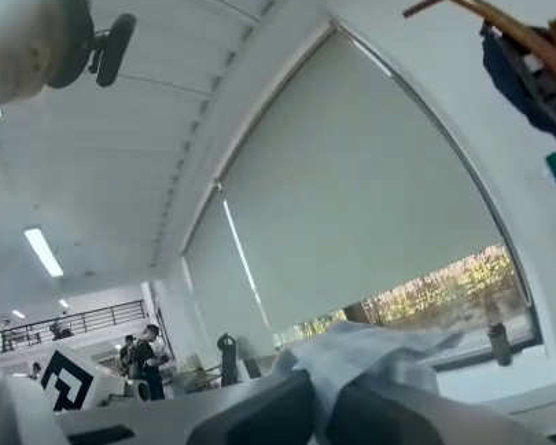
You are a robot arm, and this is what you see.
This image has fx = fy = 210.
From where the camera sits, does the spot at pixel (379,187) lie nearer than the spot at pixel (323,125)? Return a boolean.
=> True
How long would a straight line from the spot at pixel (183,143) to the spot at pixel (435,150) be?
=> Somewhere around 2.20 metres.
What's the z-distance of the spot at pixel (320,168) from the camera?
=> I'd estimate 1.25 metres.
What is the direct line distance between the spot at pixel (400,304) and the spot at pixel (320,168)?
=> It comes to 0.92 metres.
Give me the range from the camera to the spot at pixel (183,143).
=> Roughly 2.15 metres from the viewpoint.
